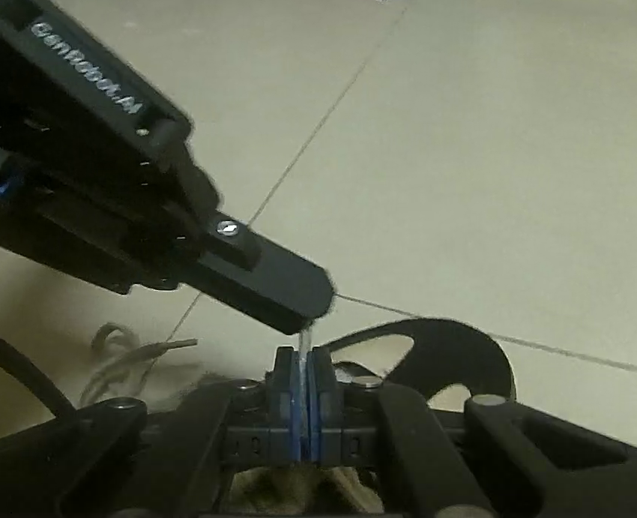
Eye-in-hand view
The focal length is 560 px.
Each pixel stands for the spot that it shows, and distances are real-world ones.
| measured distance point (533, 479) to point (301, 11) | 65.3 cm |
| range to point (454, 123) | 44.0 cm |
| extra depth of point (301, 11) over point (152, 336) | 31.1 cm |
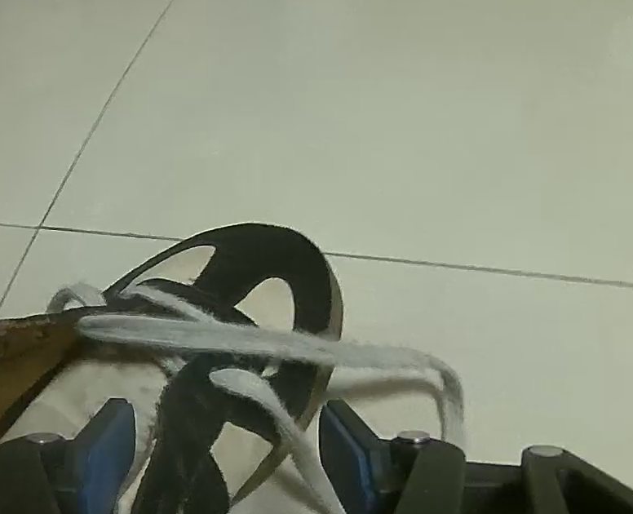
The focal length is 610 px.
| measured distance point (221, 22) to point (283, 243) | 29.7 cm |
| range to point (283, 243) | 25.7 cm |
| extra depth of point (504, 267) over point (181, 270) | 7.6 cm |
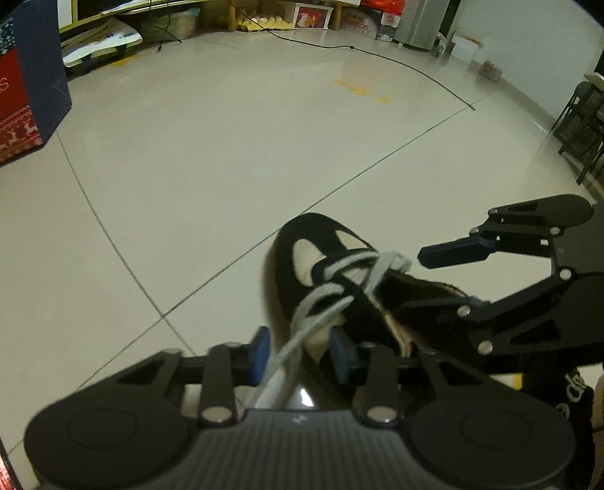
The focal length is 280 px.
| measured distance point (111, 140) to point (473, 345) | 50.8 cm |
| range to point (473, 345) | 11.2 cm |
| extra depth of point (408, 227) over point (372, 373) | 25.1 cm |
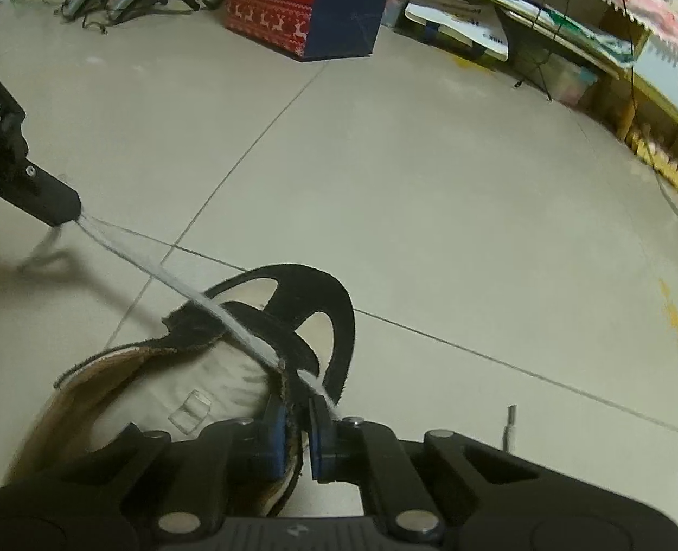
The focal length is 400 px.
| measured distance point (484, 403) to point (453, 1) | 103.7 cm |
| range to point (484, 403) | 26.3 cm |
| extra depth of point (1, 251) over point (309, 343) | 5.5 cm |
